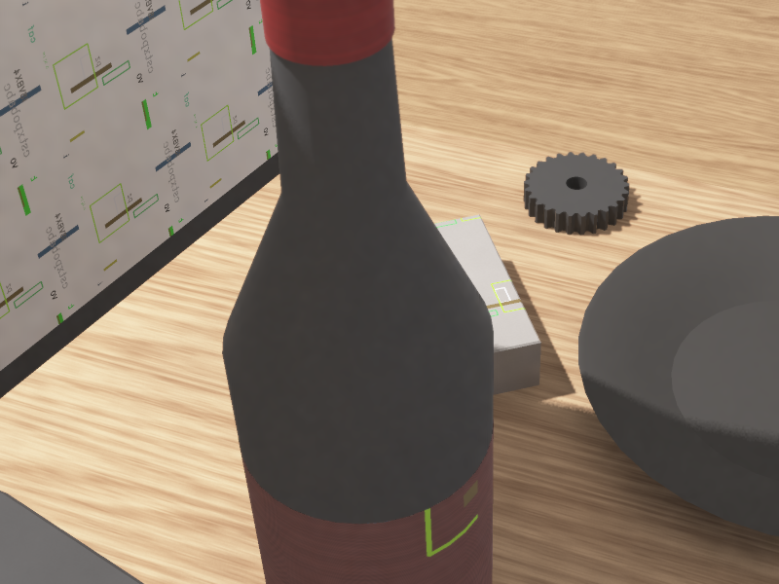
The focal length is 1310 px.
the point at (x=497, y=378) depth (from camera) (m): 0.591
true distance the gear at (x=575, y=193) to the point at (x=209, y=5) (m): 0.287
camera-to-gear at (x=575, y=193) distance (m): 0.685
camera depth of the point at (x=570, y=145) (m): 2.035
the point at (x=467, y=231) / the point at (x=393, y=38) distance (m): 1.700
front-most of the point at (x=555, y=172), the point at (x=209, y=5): point at (x=209, y=5)
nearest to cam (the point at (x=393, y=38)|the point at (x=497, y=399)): point at (x=497, y=399)
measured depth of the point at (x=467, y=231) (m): 0.641
